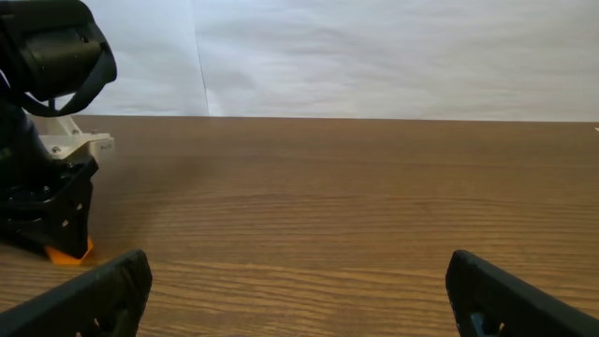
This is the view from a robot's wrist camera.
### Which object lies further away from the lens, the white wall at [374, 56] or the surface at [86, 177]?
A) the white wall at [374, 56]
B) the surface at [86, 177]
A)

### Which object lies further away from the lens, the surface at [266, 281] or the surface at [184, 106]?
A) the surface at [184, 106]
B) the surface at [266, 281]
A)

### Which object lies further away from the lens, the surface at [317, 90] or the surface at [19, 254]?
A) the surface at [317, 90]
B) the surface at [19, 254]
A)

